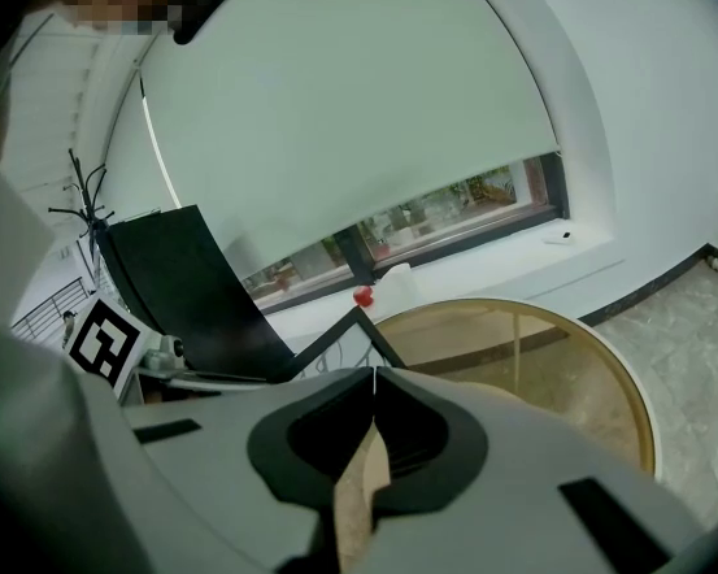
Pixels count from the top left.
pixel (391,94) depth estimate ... 0.453 m
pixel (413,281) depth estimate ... 0.640 m
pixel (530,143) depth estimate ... 0.403 m
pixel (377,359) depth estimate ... 0.241 m
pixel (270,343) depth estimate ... 0.792 m
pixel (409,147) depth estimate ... 0.527 m
